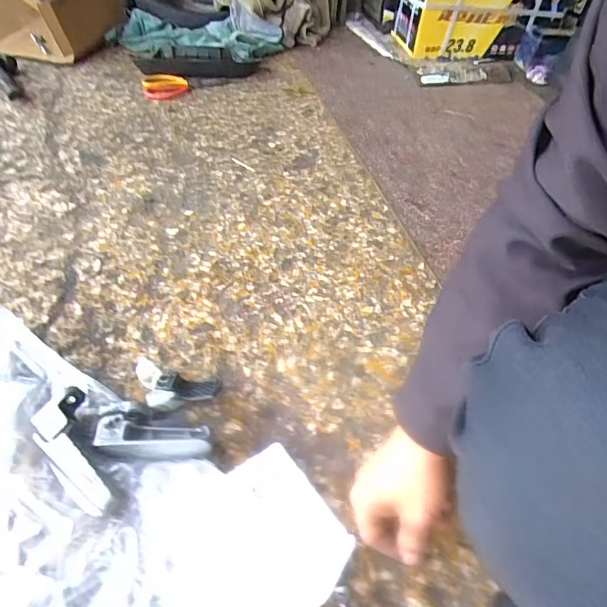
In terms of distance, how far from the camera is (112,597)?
0.405m

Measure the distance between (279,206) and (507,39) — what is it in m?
0.997

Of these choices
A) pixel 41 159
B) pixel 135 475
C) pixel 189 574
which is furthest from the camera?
pixel 41 159

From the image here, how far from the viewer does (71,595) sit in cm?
40.3

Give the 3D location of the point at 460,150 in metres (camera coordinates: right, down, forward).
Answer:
(0.336, -0.326, 0.996)

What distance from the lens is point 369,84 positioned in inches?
47.65

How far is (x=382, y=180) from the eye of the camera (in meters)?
0.889

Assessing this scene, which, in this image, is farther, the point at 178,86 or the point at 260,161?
the point at 178,86

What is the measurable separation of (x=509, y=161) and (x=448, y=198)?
0.724ft

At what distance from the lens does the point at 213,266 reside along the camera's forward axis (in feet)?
2.289

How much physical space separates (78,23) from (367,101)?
728 mm

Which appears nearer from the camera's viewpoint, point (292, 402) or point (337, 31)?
point (292, 402)

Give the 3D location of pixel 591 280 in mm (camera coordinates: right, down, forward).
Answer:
(185, -15, 301)

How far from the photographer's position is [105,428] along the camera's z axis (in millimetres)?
484

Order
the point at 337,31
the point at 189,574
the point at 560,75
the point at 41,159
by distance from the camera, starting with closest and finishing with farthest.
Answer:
1. the point at 189,574
2. the point at 41,159
3. the point at 560,75
4. the point at 337,31

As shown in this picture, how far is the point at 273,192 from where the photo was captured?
0.838 m

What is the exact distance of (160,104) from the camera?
104.6 cm

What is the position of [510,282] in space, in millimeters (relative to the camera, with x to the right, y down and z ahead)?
(143, -15, 322)

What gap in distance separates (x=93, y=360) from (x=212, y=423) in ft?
0.584

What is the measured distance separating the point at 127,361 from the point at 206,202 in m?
0.344

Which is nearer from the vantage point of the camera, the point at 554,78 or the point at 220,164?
the point at 220,164

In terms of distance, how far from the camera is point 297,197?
83.4 centimetres

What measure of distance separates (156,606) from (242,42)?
1.215 metres
